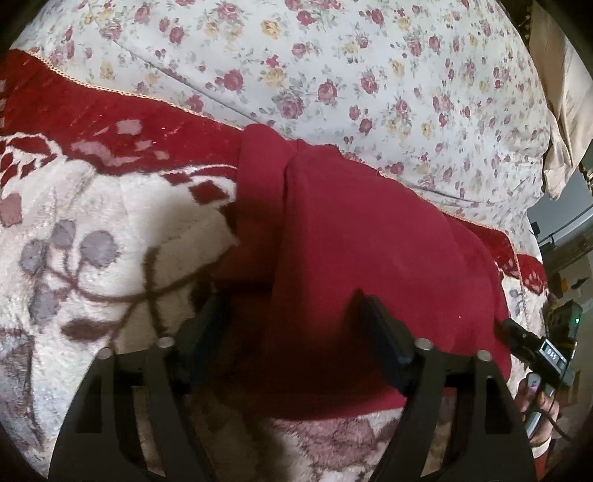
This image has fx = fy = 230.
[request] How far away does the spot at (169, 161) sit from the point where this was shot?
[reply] Approximately 15.7 cm
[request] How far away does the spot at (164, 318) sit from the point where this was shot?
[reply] Approximately 9.7 cm
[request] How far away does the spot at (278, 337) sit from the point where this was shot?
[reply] Approximately 10.0 cm
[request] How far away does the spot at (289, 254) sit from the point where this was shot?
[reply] Approximately 11.7 cm
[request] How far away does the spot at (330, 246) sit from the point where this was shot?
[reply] Approximately 12.4 cm
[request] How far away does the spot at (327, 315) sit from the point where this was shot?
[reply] Approximately 10.5 cm
